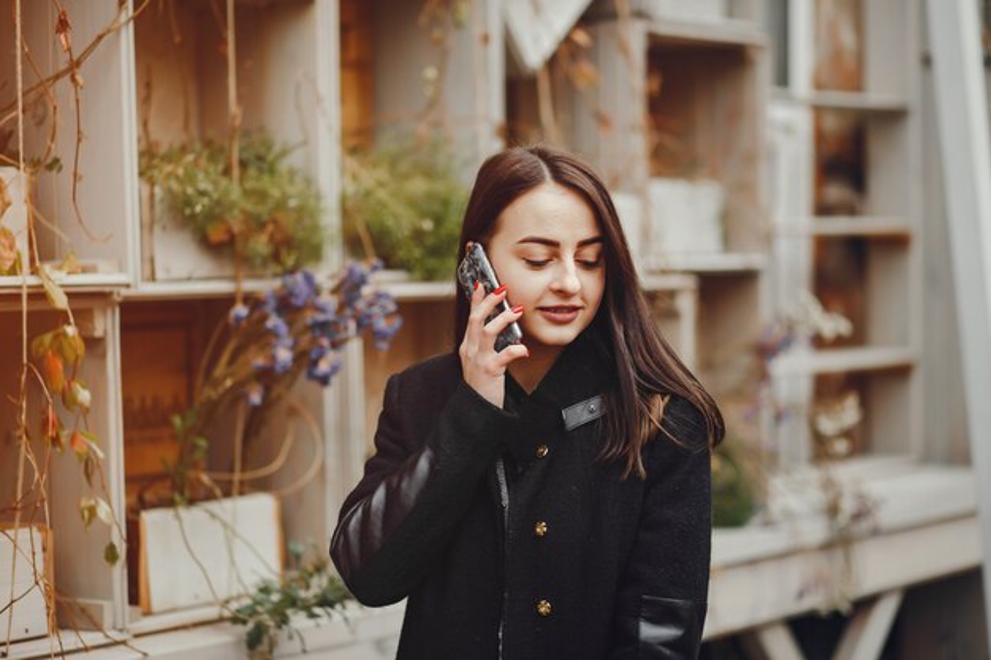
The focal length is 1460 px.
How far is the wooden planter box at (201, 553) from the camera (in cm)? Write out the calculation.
Opposite edges: (138, 553), (283, 553)
Physical size ≈ 26.7 cm
Size in the image = 283 − 138 = 145 px
Distance from the camera = focal length × physical size / size in the image = 1460 × 26.7 / 145 = 268.8 cm
